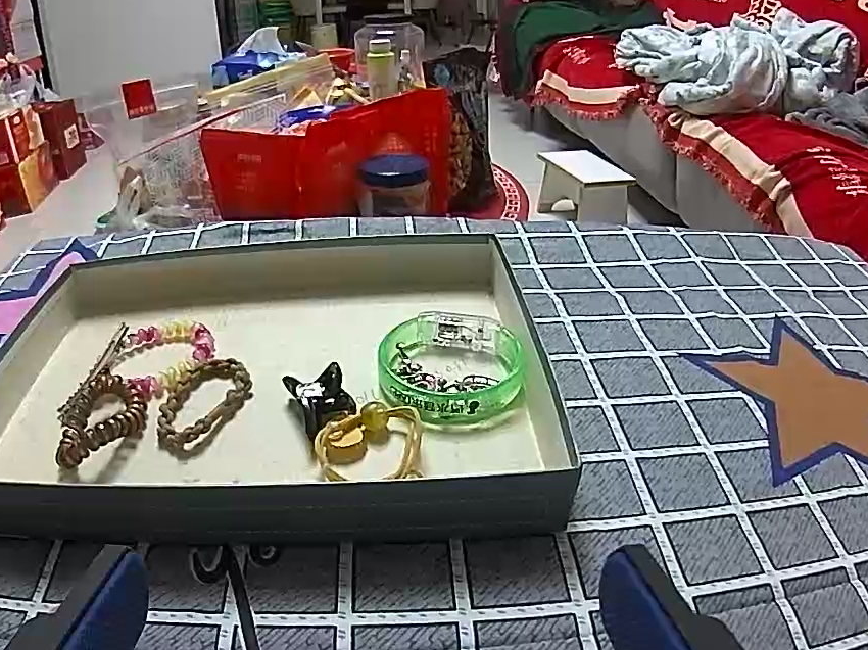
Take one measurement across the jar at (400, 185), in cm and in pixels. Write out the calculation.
Actual span ~ 8.9 cm
Opposite edges: (358, 185), (429, 185)
Span in the image = 429 - 358 = 71 px
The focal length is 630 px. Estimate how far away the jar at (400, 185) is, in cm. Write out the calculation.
Distance = focal length * actual span / span in the image = 630 * 8.9 / 71 = 79.0 cm
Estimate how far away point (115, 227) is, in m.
0.854
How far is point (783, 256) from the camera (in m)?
0.419
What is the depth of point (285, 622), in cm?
21.4
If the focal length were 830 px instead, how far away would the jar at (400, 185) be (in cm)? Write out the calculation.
Distance = focal length * actual span / span in the image = 830 * 8.9 / 71 = 104.0 cm
